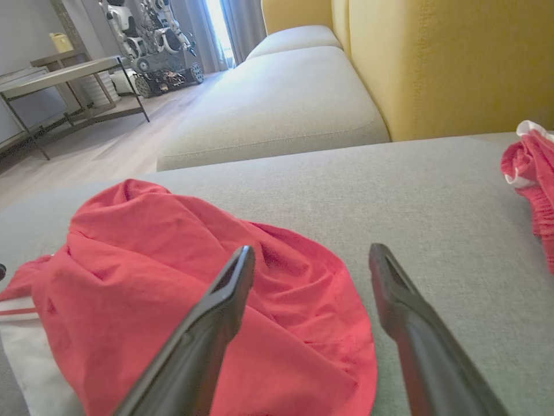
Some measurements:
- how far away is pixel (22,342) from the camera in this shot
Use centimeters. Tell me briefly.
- Roughly 19.6 cm.
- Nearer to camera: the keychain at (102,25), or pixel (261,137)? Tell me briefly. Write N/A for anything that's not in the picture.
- N/A
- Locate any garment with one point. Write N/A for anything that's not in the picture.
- (180,278)
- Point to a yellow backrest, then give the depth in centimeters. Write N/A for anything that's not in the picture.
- (457,64), 46.8 cm
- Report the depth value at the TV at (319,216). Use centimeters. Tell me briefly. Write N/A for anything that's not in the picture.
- N/A
